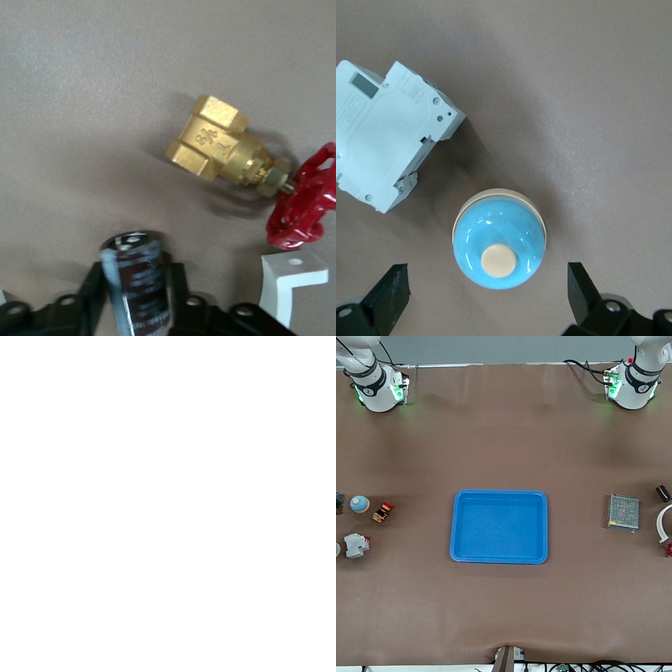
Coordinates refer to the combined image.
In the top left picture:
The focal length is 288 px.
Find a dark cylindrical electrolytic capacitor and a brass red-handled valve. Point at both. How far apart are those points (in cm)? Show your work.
Dark cylindrical electrolytic capacitor: pixel (135, 293), depth: about 13.5 cm
Brass red-handled valve: pixel (263, 182), depth: about 12.7 cm
Difference in the image plane: about 7.7 cm
Depth difference = 13.5 - 12.7 = 0.8 cm
Straight-line distance = sqrt(difference in the image plane^2 + depth difference^2) = sqrt(7.7^2 + 0.8^2) = 7.7 cm
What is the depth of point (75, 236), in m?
0.160
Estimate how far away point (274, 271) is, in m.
0.143
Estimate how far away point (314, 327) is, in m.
0.169
